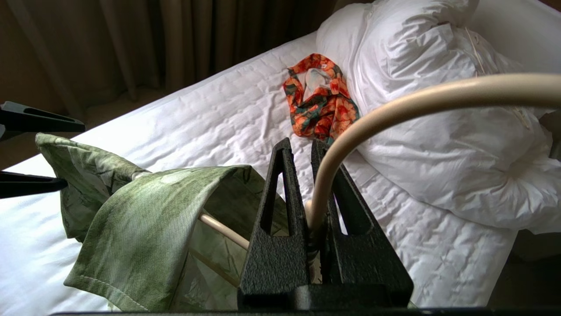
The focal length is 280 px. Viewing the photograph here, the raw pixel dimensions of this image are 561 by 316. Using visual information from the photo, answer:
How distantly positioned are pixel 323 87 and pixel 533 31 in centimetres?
81.9

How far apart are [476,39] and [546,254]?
1.257 m

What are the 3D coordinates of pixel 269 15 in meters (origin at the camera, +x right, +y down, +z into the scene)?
(-0.083, -0.958, 1.871)

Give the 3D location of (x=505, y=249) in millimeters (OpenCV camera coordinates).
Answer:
(755, 306, 939)

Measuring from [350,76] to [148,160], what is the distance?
760 millimetres

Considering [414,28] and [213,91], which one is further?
[213,91]

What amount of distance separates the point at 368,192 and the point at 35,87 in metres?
1.672

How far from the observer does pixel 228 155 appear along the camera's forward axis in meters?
0.905

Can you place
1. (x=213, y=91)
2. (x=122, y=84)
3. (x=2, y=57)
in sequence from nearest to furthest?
1. (x=213, y=91)
2. (x=2, y=57)
3. (x=122, y=84)

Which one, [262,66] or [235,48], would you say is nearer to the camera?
[262,66]

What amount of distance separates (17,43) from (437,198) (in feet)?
6.098

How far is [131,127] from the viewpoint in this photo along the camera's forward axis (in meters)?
0.879

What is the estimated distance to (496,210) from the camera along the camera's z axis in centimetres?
89.0

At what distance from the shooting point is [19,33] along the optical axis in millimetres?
1247

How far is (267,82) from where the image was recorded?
1118mm

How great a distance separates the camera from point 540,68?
1.071 metres

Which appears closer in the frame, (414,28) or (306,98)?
(414,28)

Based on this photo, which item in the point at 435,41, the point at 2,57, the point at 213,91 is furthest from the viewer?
the point at 2,57

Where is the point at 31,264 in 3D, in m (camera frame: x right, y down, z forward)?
(-0.571, 0.240, 0.632)

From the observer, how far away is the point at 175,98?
98.5 centimetres

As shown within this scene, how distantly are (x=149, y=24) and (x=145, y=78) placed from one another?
352mm

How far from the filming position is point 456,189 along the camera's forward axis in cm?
87.5

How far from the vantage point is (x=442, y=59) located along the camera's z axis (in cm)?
85.0
